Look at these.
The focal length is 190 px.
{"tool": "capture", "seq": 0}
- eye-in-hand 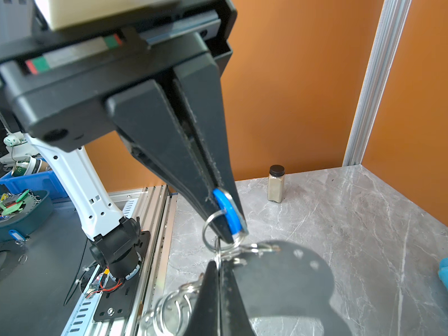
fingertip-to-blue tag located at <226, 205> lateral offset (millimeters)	5 right
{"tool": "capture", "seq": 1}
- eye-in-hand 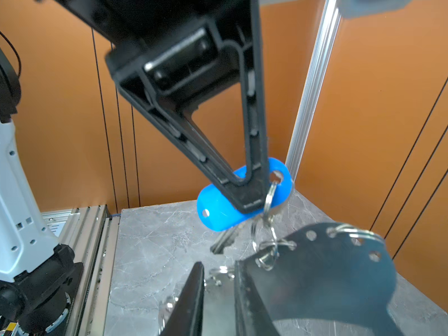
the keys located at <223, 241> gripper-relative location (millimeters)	4 right, 8 up and 9 forward
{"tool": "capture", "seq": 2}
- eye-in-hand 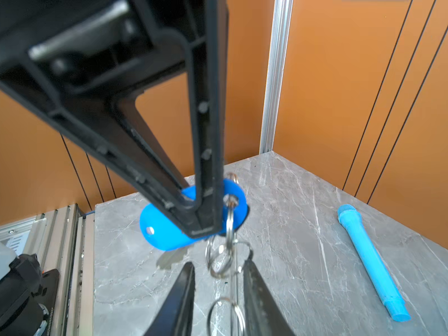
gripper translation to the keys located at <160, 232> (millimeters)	25 left, 24 up and 0 back
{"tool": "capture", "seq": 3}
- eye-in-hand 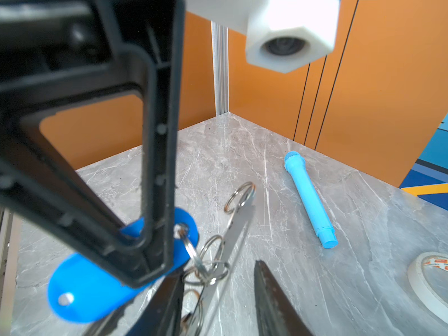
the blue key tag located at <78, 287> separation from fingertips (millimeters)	57
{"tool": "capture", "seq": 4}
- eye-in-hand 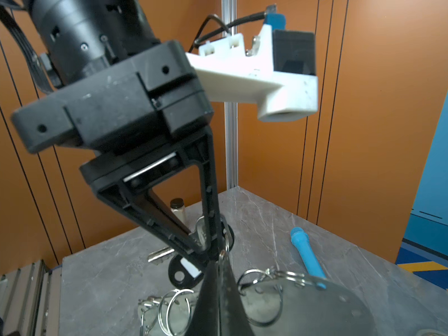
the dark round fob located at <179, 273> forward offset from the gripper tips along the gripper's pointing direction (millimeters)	17
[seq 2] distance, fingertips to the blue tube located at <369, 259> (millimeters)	439
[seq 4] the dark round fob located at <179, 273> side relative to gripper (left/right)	left
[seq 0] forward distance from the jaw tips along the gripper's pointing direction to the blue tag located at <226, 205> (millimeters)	6
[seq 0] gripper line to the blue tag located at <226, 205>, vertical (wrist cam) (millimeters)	33 up
